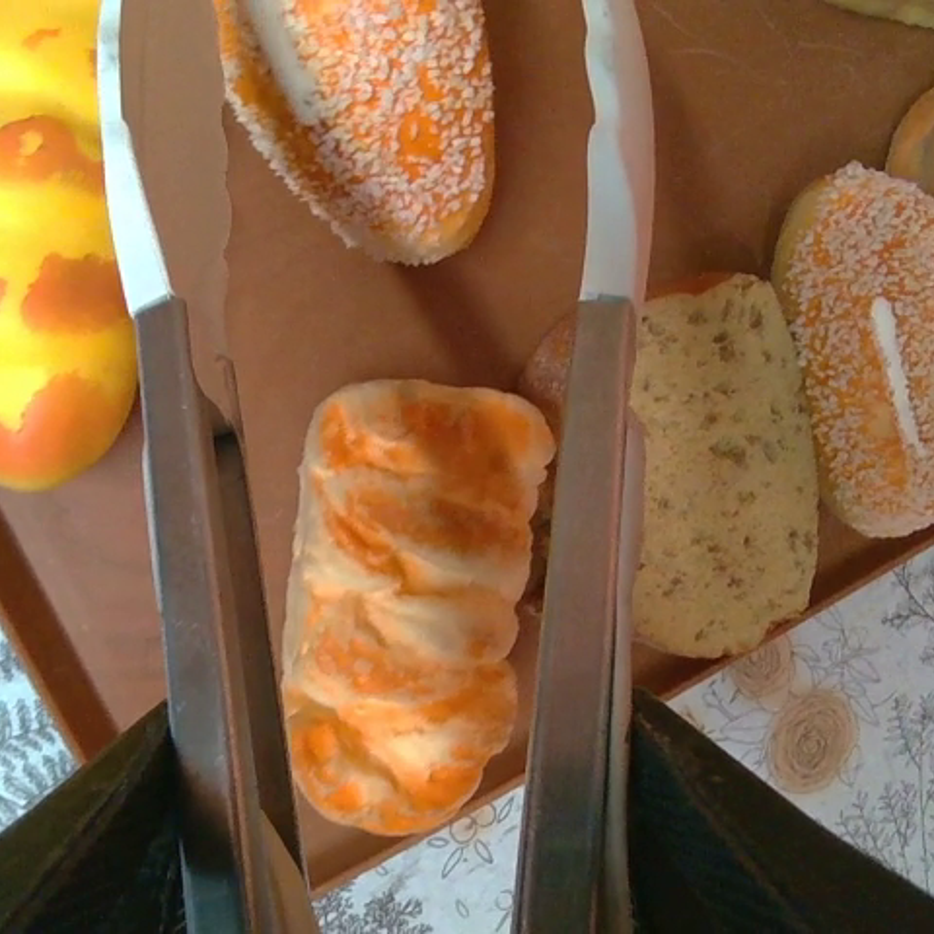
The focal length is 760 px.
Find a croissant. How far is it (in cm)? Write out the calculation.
Location: (421, 475)
Edges: (374, 831), (437, 386)
Size in pixels = √((437 - 374)² + (831 - 386)²) = 449 px
Real size ≈ 10.6 cm
Depth = focal length · real size / size in pixels = 760 · 10.6 / 449 = 17.9 cm
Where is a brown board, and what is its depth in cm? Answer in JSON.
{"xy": [777, 92], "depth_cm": 23.4}
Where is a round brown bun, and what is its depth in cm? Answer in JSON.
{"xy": [894, 296], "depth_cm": 20.2}
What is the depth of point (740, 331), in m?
0.21
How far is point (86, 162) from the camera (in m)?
0.15
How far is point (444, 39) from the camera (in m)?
0.15
